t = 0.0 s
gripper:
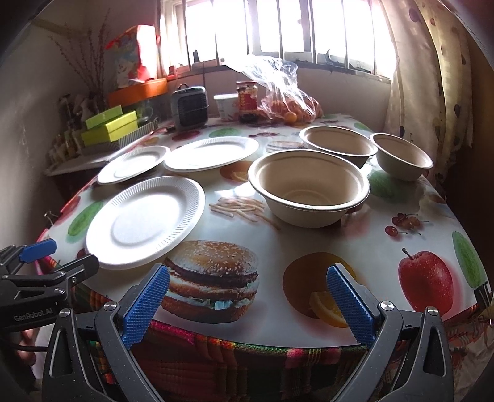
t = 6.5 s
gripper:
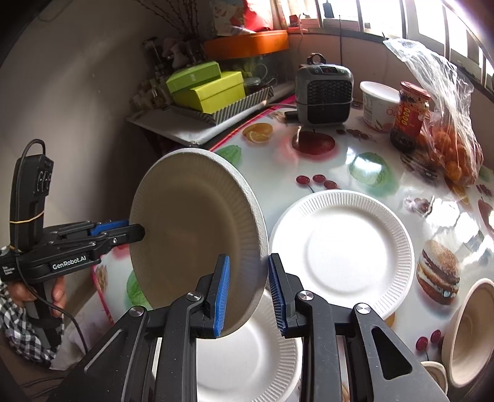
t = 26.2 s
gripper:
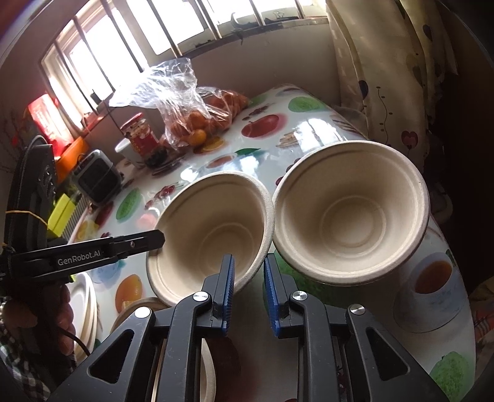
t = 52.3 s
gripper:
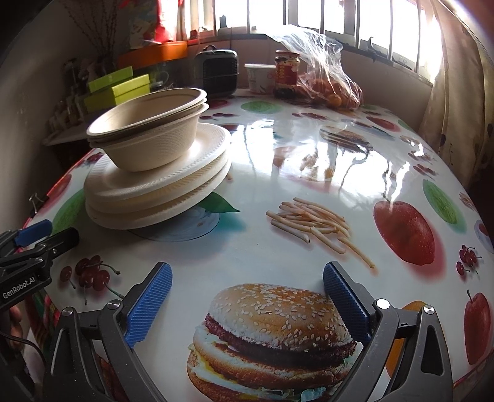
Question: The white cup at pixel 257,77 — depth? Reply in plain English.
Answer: Roughly 43.5 centimeters from the viewpoint.

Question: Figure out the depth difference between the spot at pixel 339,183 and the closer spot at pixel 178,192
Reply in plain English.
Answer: Close to 4.0 centimeters.

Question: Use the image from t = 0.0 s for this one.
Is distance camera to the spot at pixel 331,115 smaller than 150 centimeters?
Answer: Yes

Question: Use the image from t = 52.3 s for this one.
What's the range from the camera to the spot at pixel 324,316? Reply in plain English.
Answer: 9.4 centimeters from the camera.

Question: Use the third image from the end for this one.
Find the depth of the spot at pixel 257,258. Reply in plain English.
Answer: Somewhere near 11.9 centimeters.

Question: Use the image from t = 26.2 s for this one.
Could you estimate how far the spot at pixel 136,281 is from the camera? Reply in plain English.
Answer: About 21.8 centimeters from the camera.

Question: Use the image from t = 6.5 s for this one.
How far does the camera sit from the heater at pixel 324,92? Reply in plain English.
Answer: The depth is 27.7 centimeters.

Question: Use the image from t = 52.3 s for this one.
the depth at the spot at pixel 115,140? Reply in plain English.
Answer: It's roughly 11.4 centimeters from the lens.

